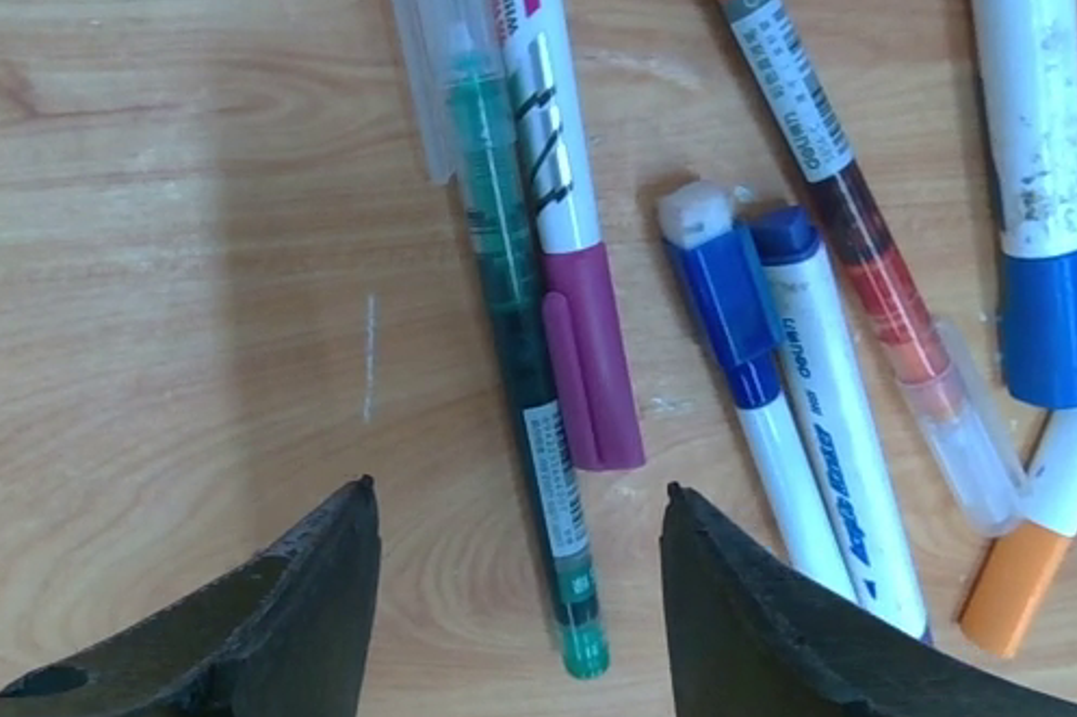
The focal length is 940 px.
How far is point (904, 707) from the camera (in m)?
0.07
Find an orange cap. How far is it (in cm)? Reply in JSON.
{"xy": [1026, 557], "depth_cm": 19.2}
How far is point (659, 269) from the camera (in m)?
0.17
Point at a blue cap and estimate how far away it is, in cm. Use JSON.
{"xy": [1049, 282], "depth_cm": 16.5}
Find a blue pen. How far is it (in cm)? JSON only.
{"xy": [705, 243], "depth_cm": 15.2}
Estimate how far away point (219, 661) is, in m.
0.08
